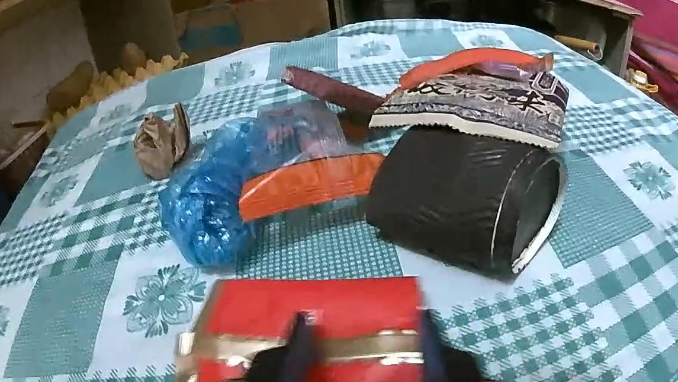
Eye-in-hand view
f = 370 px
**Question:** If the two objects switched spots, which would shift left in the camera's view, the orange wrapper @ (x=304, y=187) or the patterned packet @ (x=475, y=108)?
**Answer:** the patterned packet

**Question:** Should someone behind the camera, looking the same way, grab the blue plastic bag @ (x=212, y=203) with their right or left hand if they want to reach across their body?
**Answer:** right

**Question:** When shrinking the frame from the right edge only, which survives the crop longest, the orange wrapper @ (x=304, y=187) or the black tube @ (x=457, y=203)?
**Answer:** the orange wrapper

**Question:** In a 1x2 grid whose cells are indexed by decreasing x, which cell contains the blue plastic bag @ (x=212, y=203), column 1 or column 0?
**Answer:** column 1

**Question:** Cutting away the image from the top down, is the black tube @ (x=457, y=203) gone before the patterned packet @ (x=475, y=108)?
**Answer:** no

